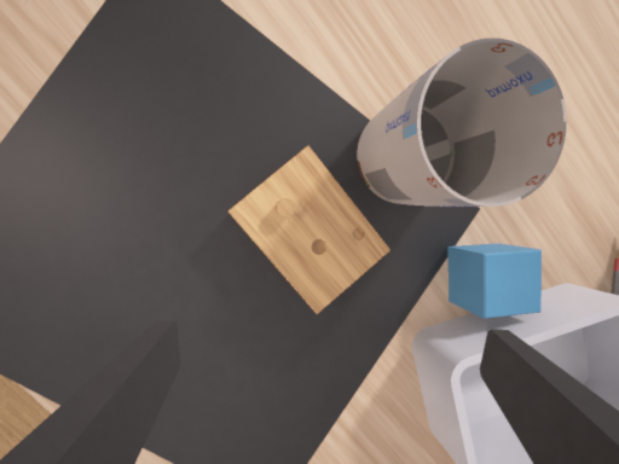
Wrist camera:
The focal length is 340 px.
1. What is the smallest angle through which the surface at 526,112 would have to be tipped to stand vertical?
Roughly 0 deg.
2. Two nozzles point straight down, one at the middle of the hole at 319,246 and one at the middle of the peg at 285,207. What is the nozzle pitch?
Roughly 3.4 cm.
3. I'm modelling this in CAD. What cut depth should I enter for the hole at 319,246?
Roughly 0.6 cm.
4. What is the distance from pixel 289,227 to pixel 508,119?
Roughly 14.6 cm.
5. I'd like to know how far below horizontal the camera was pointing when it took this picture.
Roughly 80 deg.
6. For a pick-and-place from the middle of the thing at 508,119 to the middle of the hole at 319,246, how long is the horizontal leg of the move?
Roughly 9.7 cm.
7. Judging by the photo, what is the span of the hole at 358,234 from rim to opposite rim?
Roughly 0.8 cm.
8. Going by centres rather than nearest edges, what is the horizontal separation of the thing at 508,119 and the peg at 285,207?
Roughly 10.2 cm.
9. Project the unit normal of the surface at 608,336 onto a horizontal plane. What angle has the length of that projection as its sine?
Roughly 90 deg.
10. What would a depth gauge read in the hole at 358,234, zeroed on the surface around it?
Roughly 0.3 cm.
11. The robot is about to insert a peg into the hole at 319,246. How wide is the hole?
Roughly 1.1 cm.
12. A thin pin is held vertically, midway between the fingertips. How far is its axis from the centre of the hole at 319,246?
Roughly 2.6 cm.
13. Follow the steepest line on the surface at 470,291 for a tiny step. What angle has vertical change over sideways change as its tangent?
Roughly 90 deg.
